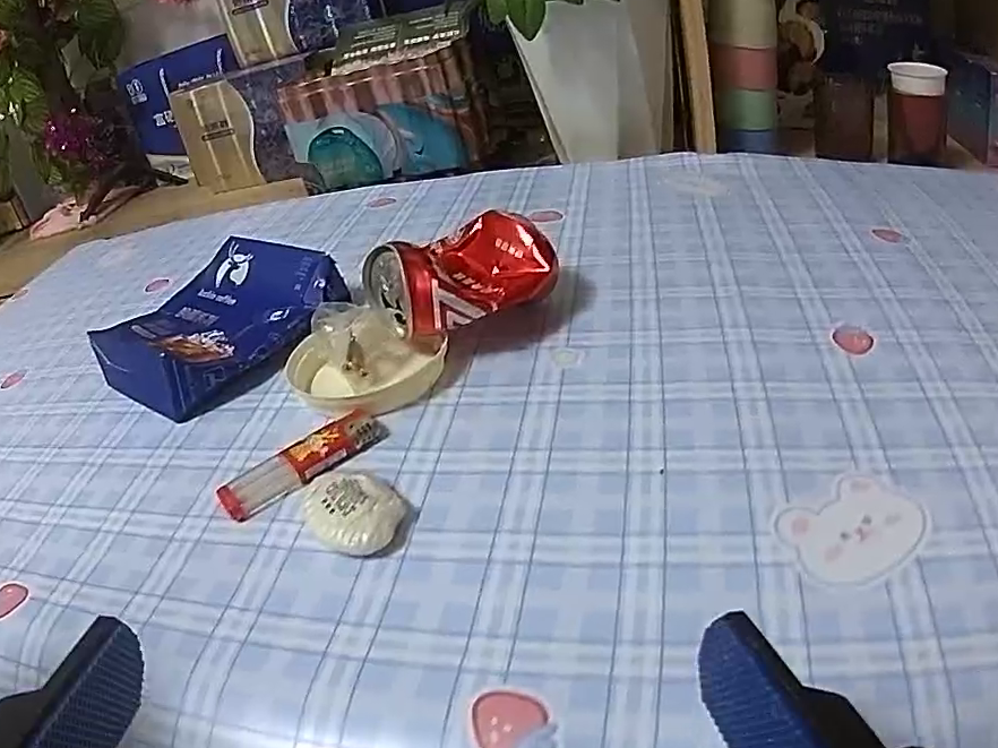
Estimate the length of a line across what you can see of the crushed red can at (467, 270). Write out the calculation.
Actual span ≈ 10.7 cm
Opposite edges: (370, 303), (550, 244)
Span in the image = sqrt((550 - 370)^2 + (303 - 244)^2) = 189 px
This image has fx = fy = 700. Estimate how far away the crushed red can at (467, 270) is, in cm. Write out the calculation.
Distance from the camera = focal length * actual span / span in the image = 700 * 10.7 / 189 = 39.6 cm
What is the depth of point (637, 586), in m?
0.240
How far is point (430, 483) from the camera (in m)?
0.308
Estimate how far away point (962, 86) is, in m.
0.552
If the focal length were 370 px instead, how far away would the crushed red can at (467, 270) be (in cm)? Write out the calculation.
Distance from the camera = focal length * actual span / span in the image = 370 * 10.7 / 189 = 20.9 cm
